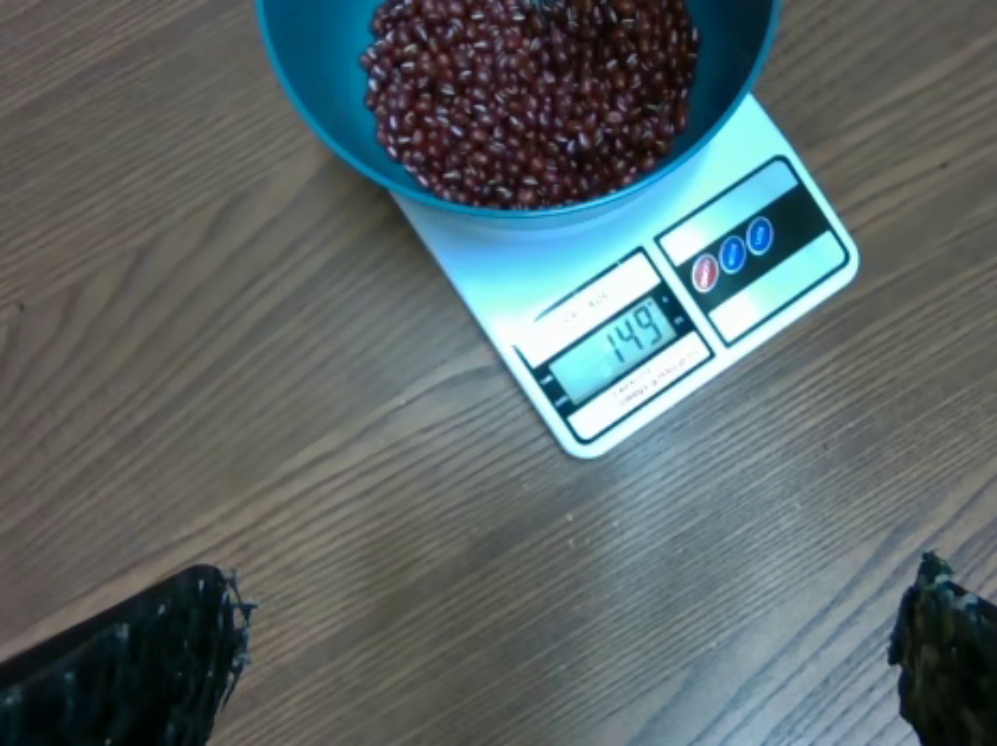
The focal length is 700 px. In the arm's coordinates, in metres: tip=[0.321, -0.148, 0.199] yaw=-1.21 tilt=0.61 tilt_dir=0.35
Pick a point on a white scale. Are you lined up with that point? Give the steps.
White scale: at (627, 299)
Going straight down, the gripper lands at: (568, 514)
Offset right in the picture ≈ 0.024 m
Offset up in the picture ≈ 0.089 m
Picture right, in the arm's axes = (cos(yaw), sin(yaw)) = (cos(-1.21), sin(-1.21)) = (0.353, -0.936)
Picture up, in the arm's axes = (-sin(yaw), cos(yaw)) = (0.936, 0.353)
Move = offset right × picture right + offset up × picture up = 0.024 × (0.353, -0.936) + 0.089 × (0.936, 0.353) = (0.092, 0.009) m
Target = tip + move = (0.321, -0.148) + (0.092, 0.009) = (0.413, -0.139) m
Distance to move = √(0.092² + 0.009²) = 0.092 m
Lined up (within 0.02 m)? 0.092 ≥ 0.02, so no
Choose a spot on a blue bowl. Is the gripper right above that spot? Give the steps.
Blue bowl: at (318, 7)
Going straight down, the gripper lands at: (568, 514)
Offset right in the picture ≈ -0.090 m
Offset up in the picture ≈ 0.180 m
Picture right, in the arm's axes = (cos(yaw), sin(yaw)) = (cos(-1.21), sin(-1.21)) = (0.353, -0.936)
Picture up, in the arm's axes = (-sin(yaw), cos(yaw)) = (0.936, 0.353)
Move = offset right × picture right + offset up × picture up = -0.090 × (0.353, -0.936) + 0.180 × (0.936, 0.353) = (0.137, 0.148) m
Target = tip + move = (0.321, -0.148) + (0.137, 0.148) = (0.458, 0.000) m
Distance to move = √(0.137² + 0.148²) = 0.202 m
Lined up (within 0.02 m)? 0.202 ≥ 0.02, so no
